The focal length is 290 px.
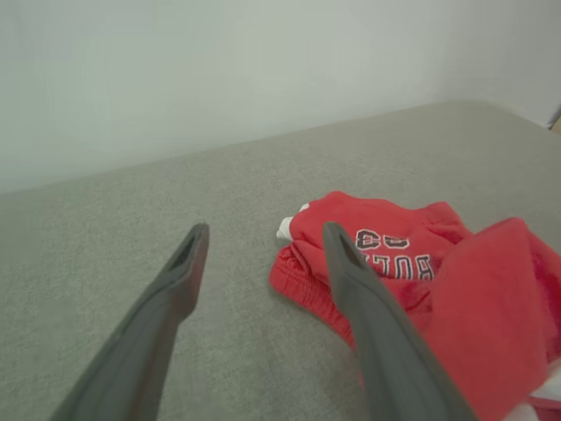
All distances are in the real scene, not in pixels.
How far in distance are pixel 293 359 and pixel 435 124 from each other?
0.412m

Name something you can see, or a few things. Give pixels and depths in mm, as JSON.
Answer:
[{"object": "garment", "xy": [450, 280], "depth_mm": 136}]

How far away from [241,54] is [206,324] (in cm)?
42.1

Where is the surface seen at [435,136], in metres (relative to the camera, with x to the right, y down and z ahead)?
(0.213, -0.102, 0.407)

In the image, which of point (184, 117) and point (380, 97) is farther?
point (380, 97)

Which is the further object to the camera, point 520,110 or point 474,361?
point 520,110

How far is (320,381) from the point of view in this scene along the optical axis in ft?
0.548

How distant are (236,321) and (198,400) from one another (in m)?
0.051

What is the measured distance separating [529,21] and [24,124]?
106.1 cm

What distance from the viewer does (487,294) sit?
0.427 feet

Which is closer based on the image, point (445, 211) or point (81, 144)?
point (445, 211)

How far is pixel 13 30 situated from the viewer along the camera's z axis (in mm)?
311

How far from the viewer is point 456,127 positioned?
43.4cm

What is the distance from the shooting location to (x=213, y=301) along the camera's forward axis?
19.7 centimetres

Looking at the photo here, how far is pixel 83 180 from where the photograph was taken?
30.9 centimetres

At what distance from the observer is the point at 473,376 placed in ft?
0.364

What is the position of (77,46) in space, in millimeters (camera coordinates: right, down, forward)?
(-261, -212, 350)

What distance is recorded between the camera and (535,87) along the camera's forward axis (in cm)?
88.7
